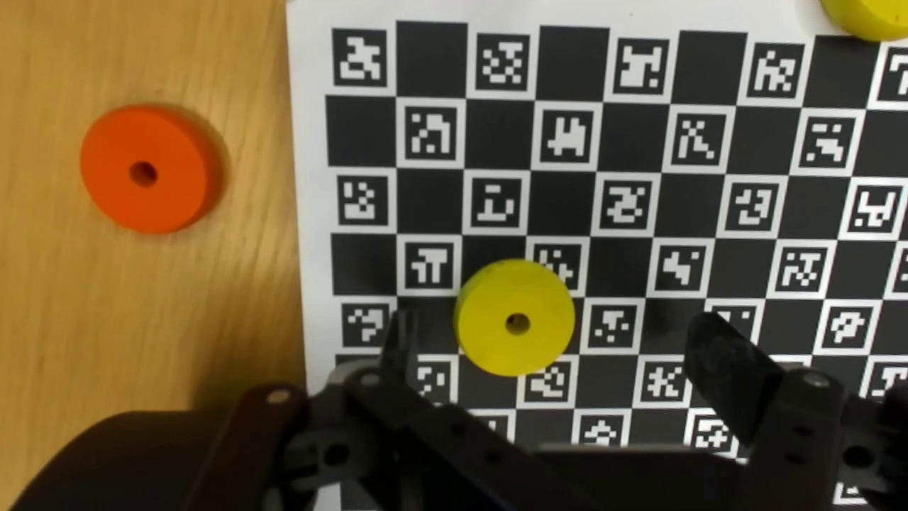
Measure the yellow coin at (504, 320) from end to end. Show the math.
Physical size ≈ 3.6 cm
Edges: (457, 336), (570, 298)
Apparent size = √((570 - 457)² + (336 - 298)²) = 119 px
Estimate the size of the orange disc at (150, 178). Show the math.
Physical size ≈ 3.7 cm
Edges: (150, 106), (150, 233)
Apparent size = 233 - 106 = 127 px
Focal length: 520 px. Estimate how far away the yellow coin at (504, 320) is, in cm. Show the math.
Depth = focal length × physical size / apparent size = 520 × 3.6 / 119 = 15.7 cm
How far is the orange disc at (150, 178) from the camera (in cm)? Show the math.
Depth = focal length × physical size / apparent size = 520 × 3.7 / 127 = 15.1 cm
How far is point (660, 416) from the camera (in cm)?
17.9
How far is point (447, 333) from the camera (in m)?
0.168
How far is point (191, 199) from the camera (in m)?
0.153
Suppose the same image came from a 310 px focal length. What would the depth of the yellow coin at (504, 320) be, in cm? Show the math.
Depth = focal length × physical size / apparent size = 310 × 3.6 / 119 = 9.4 cm
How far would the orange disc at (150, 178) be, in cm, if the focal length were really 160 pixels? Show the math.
Depth = focal length × physical size / apparent size = 160 × 3.7 / 127 = 4.7 cm
